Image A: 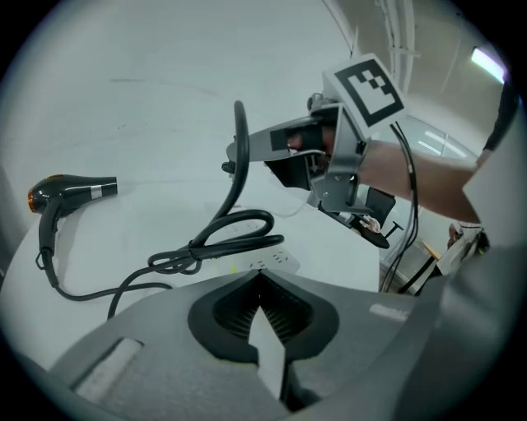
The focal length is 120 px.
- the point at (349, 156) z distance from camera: 9 centimetres
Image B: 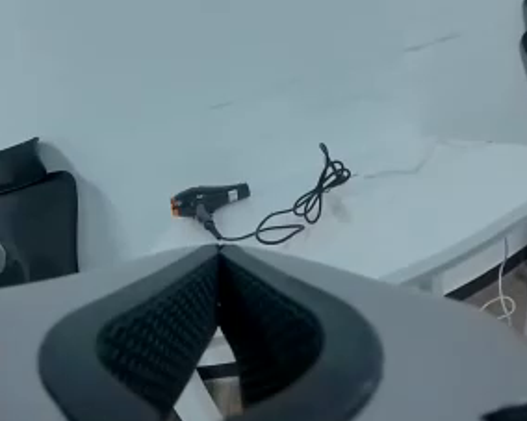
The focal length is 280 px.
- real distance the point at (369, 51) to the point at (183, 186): 81 centimetres
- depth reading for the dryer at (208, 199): 82 centimetres
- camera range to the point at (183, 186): 95 centimetres
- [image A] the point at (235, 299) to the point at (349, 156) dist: 14 centimetres
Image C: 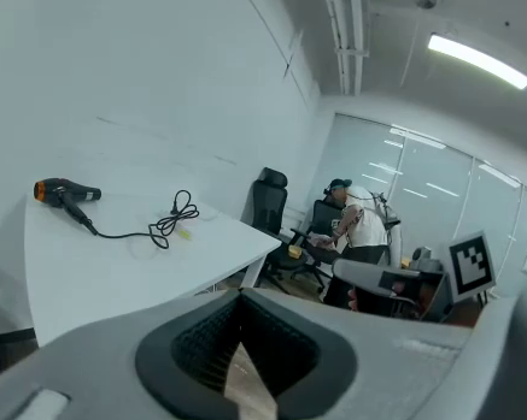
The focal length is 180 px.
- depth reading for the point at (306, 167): 272 centimetres
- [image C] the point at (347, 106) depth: 245 centimetres
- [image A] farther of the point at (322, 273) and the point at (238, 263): the point at (322, 273)
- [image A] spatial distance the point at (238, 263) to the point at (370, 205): 212 centimetres
